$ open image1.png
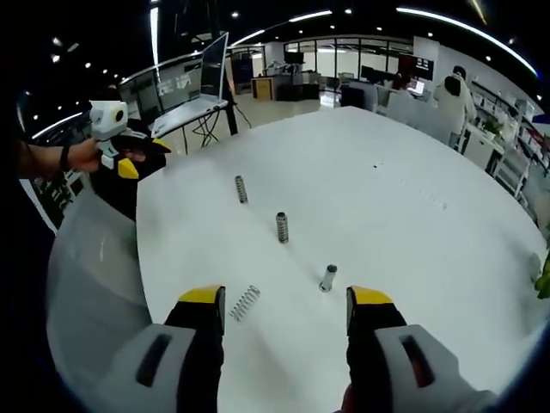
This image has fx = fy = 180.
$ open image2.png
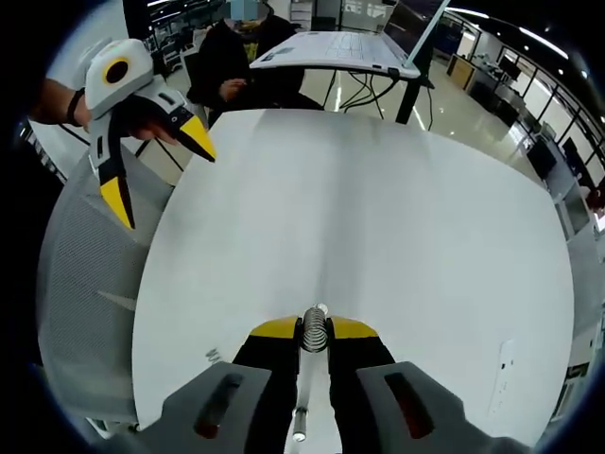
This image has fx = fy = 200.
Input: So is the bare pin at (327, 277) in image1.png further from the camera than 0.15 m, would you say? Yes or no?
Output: yes
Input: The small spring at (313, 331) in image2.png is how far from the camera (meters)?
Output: around 0.10 m
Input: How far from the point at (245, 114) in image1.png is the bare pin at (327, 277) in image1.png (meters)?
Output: around 4.10 m
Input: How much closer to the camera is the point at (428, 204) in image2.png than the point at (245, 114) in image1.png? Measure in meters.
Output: 3.27 m
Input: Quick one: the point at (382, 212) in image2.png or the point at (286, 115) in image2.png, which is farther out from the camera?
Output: the point at (286, 115) in image2.png
